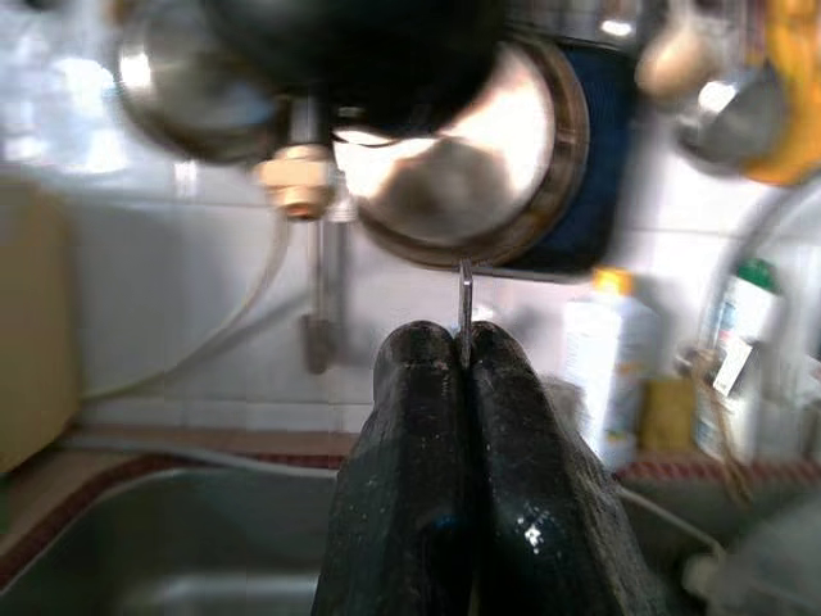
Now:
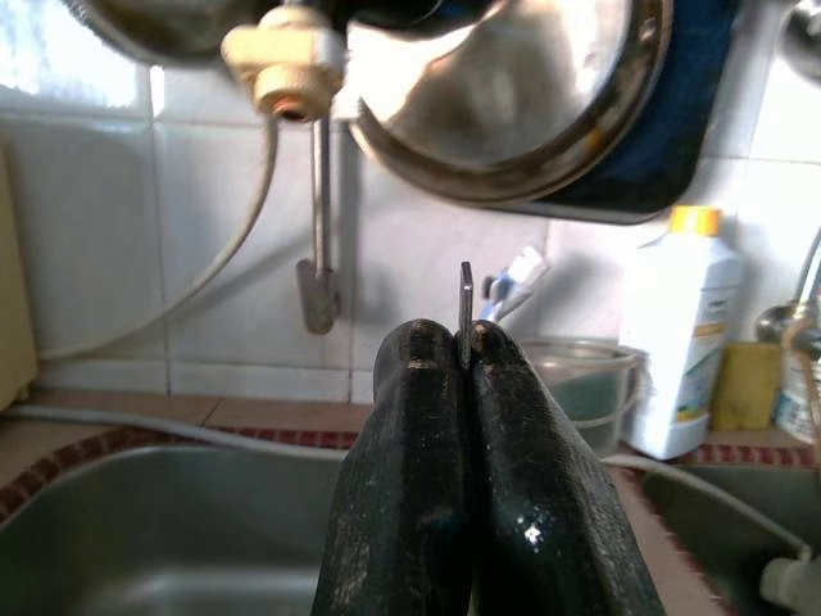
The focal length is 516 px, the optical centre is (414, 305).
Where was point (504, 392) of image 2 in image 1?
on the gripper
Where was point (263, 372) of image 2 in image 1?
[268, 407]
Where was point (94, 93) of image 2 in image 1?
[136, 182]
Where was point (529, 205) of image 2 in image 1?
[484, 269]
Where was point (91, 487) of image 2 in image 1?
[129, 502]
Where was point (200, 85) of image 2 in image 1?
[219, 175]
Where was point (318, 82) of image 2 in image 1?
[320, 197]
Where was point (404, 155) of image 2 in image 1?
[385, 233]
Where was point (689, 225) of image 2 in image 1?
[608, 285]
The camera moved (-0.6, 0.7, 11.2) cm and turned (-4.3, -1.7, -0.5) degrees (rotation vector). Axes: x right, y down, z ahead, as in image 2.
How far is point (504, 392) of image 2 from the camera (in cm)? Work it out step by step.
In image 1: it moves with the camera, so can't triangulate
Depth ≈ 7.2 cm
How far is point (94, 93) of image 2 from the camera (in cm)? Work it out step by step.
In image 1: (136, 182)
Lens distortion: small
With the camera's turn undone = (136, 182) rotated by (4.3, 1.7, 0.5) degrees = (151, 140)
Shift in x = 151 - 94 = 57 px
Pixels from centre = 151 - 414 = -263 px
Depth = (focal length * move right - pixels from centre * move ahead) / shift = (516 * (-0.6) - (-263) * 11.2) / 57 = (-309.6 - (-2945.6)) / 57 = 2636 / 57 = 46.2 cm
